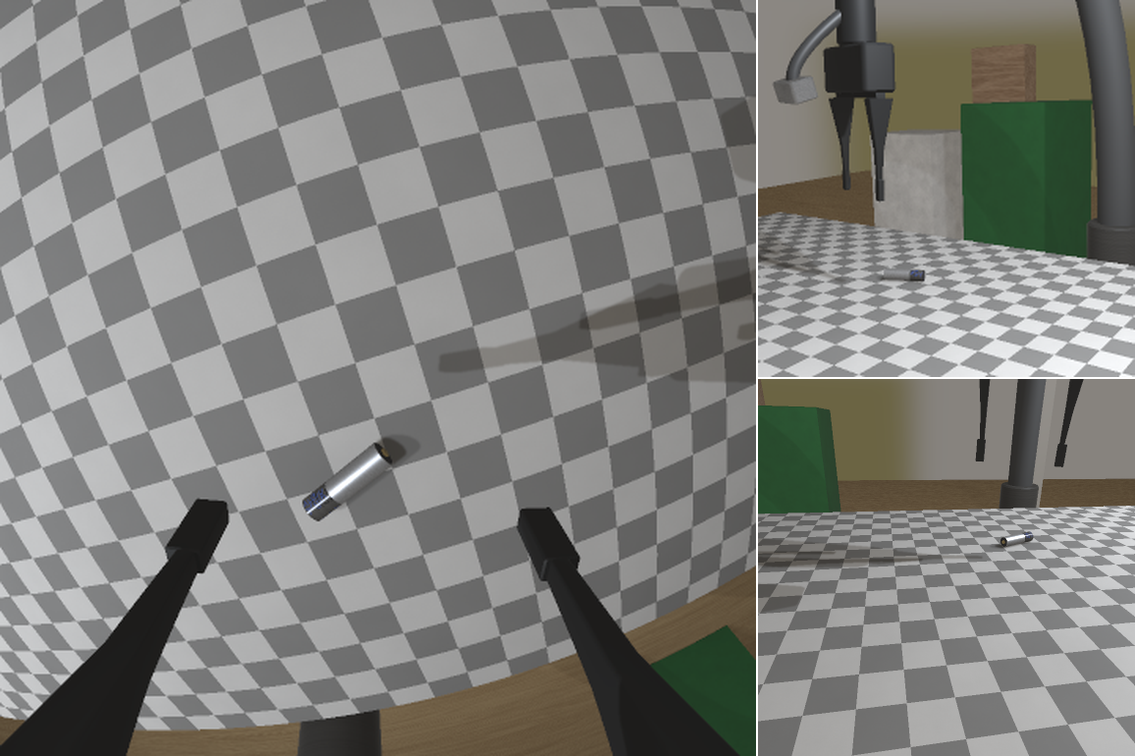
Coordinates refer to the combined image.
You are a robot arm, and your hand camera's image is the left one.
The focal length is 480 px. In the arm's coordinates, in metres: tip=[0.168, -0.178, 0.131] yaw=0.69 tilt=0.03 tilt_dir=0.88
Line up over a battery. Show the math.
Battery: at (346, 482)
Spot straight below the gripper: (370, 393)
Gap right in the picture: about -0.011 m
Gap up in the picture: about -0.042 m
Picture right, in the arm's axes = (cos(yaw), sin(yaw)) = (cos(0.69), sin(0.69)) = (0.771, 0.637)
Picture up, in the arm's axes = (-sin(yaw), cos(yaw)) = (-0.637, 0.771)
Move = gap right * picture right + gap up * picture up = -0.011 * (0.771, 0.637) + (-0.042) * (-0.637, 0.771) = (0.018, -0.039) m
Goal = tip + move = (0.168, -0.178) + (0.018, -0.039) = (0.186, -0.217) m
Length of the move = sqrt(0.018^2 + (-0.039)^2) = 0.043 m
Lined up before the move (within 0.02 m)? 0.043 >= 0.02, so no
